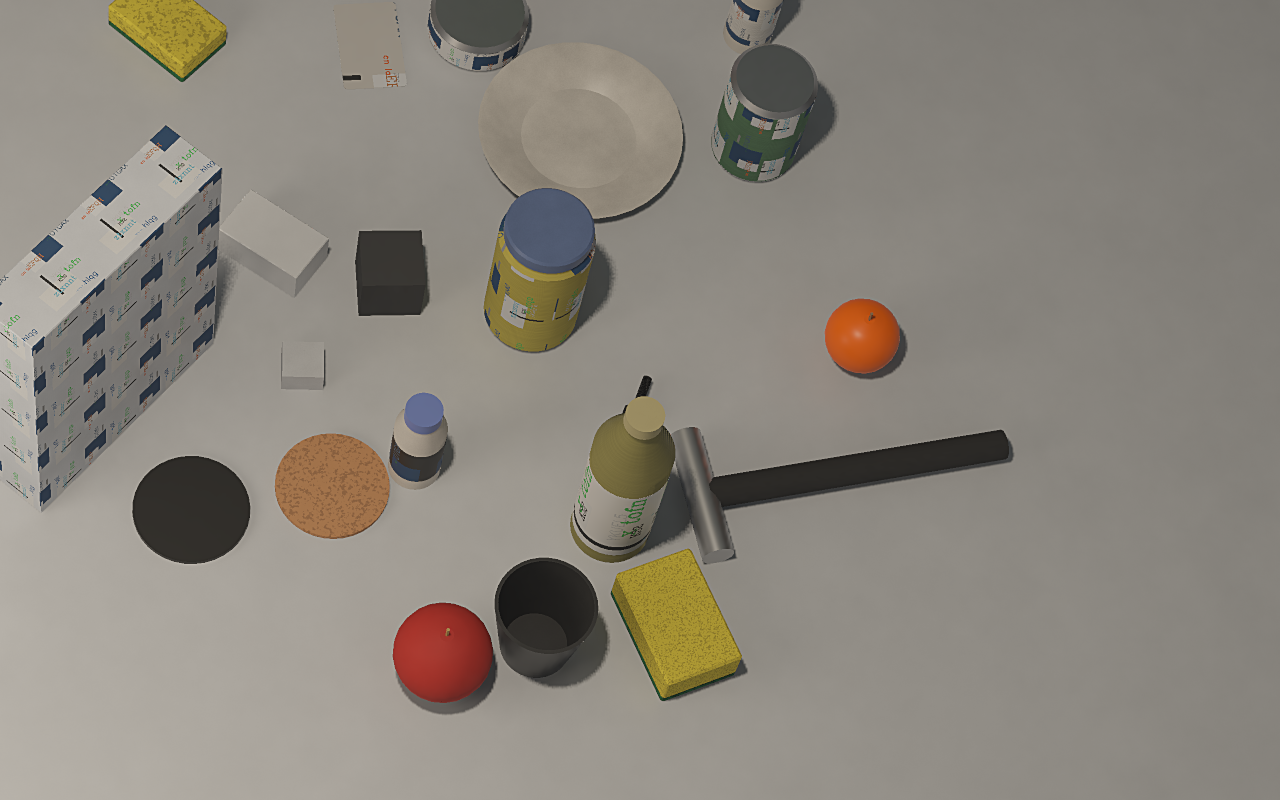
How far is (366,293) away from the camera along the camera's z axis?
2.62 metres

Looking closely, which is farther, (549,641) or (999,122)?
(999,122)

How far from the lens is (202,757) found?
8.070ft

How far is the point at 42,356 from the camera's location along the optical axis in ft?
7.59

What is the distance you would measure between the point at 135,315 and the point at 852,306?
1.978 feet

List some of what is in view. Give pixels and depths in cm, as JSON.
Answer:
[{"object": "coaster", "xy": [332, 486], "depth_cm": 257.3}, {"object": "box", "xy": [106, 314], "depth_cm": 236.8}]

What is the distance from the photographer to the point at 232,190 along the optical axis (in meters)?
2.69

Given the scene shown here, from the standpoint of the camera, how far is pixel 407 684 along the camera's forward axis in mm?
2473

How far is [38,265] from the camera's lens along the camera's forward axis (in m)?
2.32

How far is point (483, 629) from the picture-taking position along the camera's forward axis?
2477 millimetres

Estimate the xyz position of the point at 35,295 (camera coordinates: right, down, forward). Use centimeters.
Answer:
(-43.2, -7.5, 230.6)

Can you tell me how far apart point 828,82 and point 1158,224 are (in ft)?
1.02

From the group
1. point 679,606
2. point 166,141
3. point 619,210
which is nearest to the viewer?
point 166,141

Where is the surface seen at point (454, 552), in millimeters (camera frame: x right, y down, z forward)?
(-147, 121, 2567)

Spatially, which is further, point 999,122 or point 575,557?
point 999,122

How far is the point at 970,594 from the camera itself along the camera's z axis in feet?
8.58

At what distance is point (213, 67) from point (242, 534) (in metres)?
0.44

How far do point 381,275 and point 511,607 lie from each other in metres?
0.30
